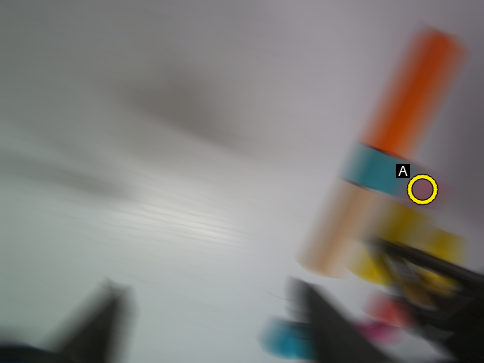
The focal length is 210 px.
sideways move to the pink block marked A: Right: 21.3 cm.
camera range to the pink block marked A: 21.2 cm.
